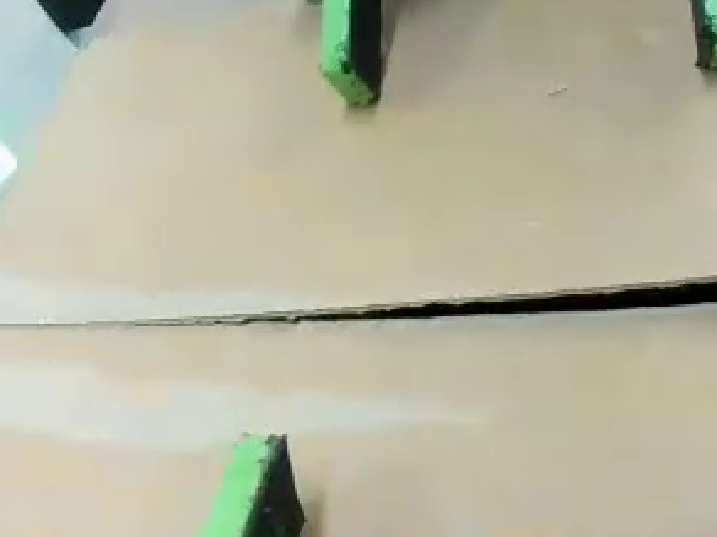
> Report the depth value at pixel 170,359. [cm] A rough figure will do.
18 centimetres
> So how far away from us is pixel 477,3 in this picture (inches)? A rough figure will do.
10 inches
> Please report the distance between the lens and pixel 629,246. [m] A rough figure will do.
0.18 metres
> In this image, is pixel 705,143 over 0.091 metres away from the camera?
yes
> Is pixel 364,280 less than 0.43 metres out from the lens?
yes
